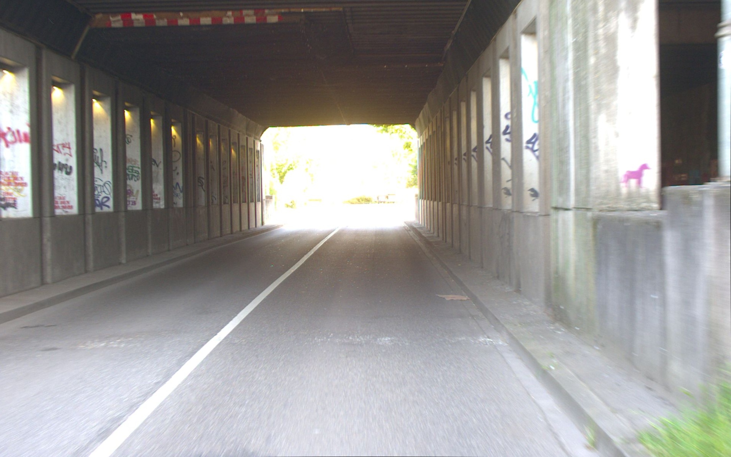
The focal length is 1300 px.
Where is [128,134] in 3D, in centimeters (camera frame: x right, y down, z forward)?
(-486, -183, 2700)

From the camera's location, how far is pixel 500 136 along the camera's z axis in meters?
23.2

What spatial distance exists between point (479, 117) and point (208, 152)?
14896 millimetres

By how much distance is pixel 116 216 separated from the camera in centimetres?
2547

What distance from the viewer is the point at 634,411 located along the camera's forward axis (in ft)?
27.5

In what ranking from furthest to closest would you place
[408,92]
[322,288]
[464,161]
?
[408,92] → [464,161] → [322,288]

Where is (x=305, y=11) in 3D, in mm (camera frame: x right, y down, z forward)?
(-1042, -3793, 23414)

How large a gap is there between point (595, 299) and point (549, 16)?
432cm

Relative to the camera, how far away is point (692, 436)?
23.1 ft

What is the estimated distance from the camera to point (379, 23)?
84.4ft

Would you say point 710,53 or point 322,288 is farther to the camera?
point 710,53

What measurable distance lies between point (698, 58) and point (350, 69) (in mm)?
9965

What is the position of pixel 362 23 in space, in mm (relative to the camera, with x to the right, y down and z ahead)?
(-8, -3898, 25525)

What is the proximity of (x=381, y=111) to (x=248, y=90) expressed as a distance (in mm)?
13514

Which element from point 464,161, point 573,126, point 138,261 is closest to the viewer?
point 573,126

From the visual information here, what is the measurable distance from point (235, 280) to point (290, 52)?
6.76 m

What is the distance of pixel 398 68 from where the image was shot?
3290cm

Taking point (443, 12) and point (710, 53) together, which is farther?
point (710, 53)

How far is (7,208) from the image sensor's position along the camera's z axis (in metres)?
18.2

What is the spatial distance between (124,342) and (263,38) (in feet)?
41.7

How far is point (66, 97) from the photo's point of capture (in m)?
23.1

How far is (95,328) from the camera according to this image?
50.0 ft

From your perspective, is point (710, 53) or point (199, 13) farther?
point (710, 53)
